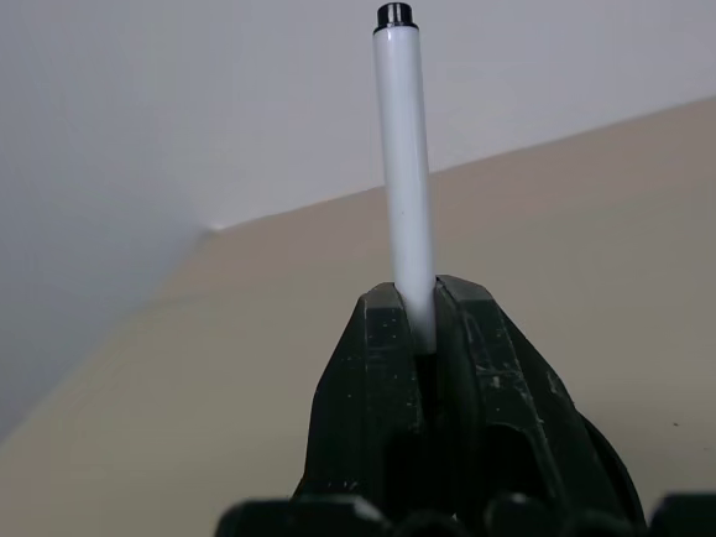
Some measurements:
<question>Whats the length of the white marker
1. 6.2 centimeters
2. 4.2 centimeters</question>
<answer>1</answer>
